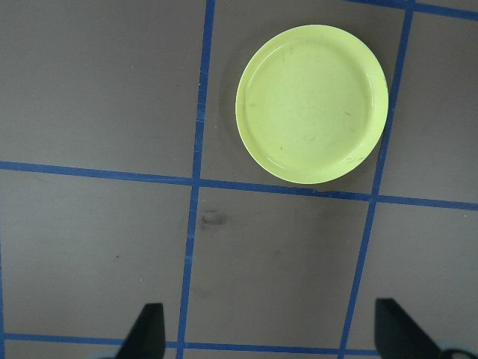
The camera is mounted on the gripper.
the yellow plate near 312,104_width ... 18.5 centimetres
